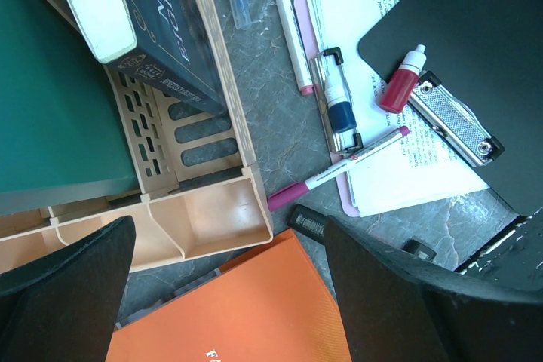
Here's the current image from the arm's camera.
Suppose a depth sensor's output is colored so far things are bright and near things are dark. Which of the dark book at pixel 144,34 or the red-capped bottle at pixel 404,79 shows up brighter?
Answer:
The red-capped bottle
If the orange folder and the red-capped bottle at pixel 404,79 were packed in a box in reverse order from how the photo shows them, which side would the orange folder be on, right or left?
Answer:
Right
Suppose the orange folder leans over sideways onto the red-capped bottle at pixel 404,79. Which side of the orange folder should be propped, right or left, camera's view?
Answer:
Right
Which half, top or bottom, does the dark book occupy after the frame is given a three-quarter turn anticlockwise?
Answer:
Top
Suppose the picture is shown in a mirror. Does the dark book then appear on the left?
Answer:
No
